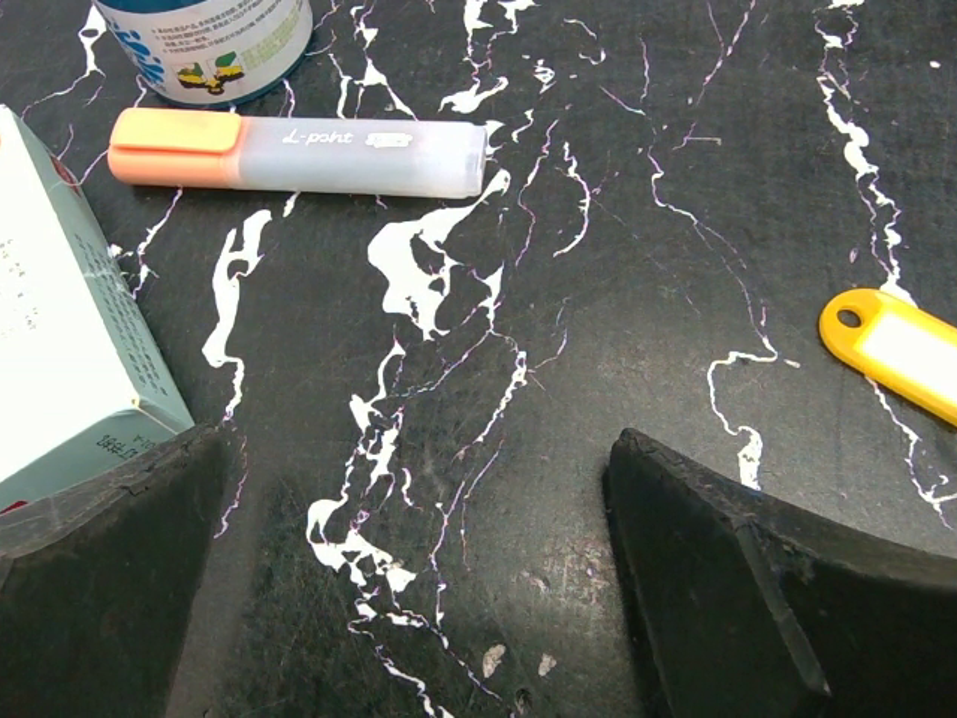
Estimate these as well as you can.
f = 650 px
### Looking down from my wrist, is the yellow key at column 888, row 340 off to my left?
No.

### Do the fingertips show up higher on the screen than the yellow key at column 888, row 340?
No.

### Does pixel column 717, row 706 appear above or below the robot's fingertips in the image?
Below.

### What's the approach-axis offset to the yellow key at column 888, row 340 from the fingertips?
2.2 cm.

